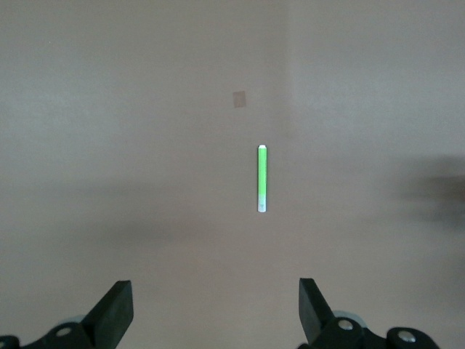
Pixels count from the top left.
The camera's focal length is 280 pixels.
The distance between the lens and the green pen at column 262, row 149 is 54.8 cm.
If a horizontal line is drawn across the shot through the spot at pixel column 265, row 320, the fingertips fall above it.
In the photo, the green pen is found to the right of the gripper.
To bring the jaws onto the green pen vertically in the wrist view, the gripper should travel 8.3 cm up.
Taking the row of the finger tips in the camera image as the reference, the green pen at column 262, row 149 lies above it.
